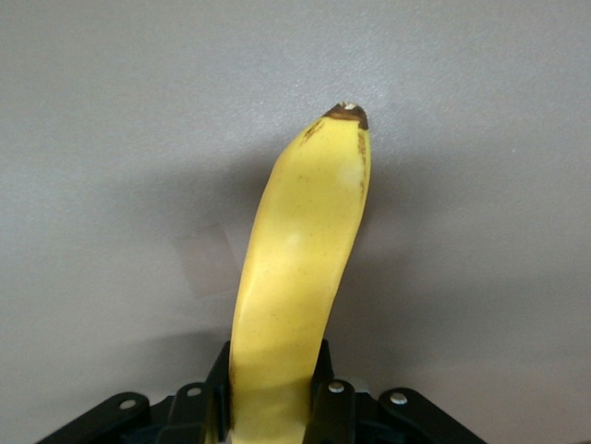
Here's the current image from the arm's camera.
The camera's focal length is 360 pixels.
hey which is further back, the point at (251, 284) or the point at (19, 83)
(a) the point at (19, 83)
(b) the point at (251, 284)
(a) the point at (19, 83)
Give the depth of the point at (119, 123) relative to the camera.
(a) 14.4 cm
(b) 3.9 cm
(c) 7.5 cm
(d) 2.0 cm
(a) 14.4 cm
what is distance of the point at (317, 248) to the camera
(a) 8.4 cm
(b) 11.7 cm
(b) 11.7 cm
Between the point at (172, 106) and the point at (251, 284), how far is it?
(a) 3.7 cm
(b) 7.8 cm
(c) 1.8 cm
(b) 7.8 cm
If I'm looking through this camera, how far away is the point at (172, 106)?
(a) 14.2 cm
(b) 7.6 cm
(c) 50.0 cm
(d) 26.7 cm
(a) 14.2 cm
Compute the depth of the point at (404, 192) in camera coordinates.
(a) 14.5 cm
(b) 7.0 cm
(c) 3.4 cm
(a) 14.5 cm
